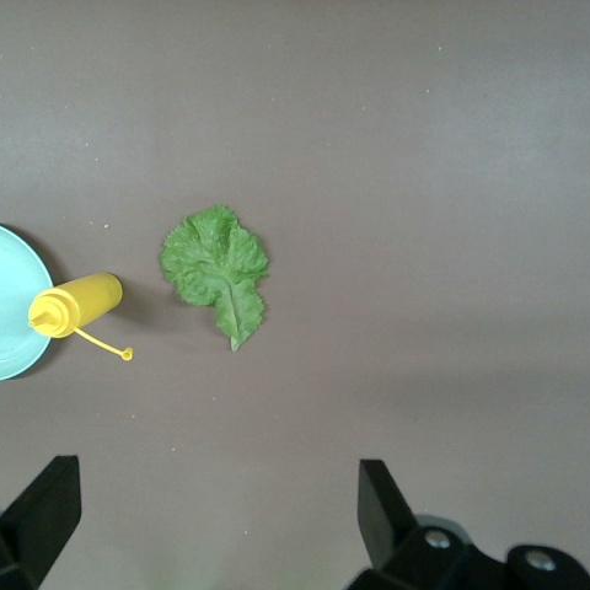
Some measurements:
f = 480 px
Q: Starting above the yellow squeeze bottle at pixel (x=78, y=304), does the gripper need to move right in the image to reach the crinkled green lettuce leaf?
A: yes
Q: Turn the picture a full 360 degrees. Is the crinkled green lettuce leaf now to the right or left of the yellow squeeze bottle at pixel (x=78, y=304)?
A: right
